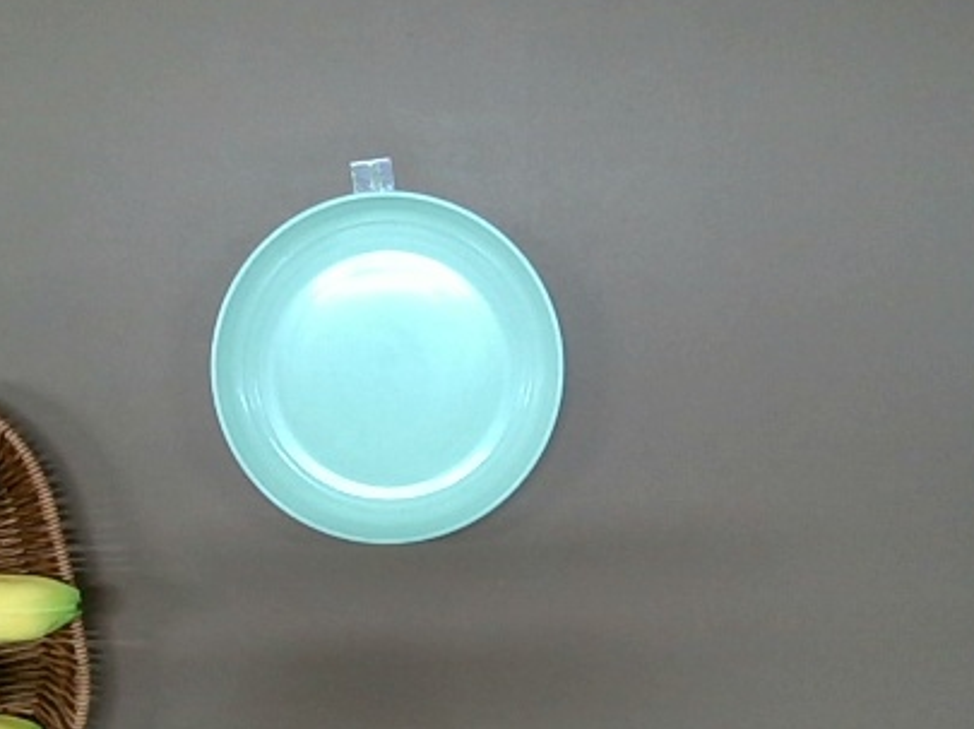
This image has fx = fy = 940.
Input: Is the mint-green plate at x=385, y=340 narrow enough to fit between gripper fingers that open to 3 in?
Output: Nope
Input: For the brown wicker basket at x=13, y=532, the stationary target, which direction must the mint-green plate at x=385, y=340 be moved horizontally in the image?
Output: left
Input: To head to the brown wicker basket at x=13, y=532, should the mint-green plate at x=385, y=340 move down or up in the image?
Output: down
